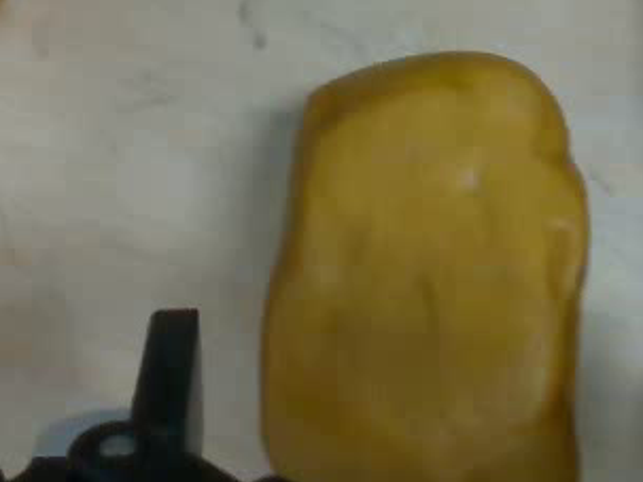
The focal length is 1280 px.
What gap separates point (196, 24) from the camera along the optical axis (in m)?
0.27

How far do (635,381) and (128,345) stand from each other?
0.10 metres

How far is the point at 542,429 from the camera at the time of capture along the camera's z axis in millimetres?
206

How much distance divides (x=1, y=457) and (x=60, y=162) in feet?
0.20

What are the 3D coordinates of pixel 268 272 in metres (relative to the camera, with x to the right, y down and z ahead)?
(-0.011, 0.006, 0.256)

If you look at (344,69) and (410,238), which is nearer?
(410,238)

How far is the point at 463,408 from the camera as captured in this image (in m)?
0.20

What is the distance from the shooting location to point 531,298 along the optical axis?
20.9 cm

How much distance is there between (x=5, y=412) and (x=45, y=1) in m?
0.09

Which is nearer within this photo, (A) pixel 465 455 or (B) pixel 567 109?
(A) pixel 465 455

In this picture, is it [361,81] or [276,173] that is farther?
[276,173]

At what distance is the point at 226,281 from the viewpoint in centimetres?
25.7

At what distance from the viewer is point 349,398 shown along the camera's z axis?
206 mm

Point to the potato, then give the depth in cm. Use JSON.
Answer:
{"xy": [429, 294], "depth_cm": 20.9}

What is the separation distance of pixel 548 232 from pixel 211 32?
9.2cm

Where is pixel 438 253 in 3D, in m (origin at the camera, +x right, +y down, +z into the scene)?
(0.019, 0.002, 0.210)

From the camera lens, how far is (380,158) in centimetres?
21.5

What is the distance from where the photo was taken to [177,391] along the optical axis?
154 mm
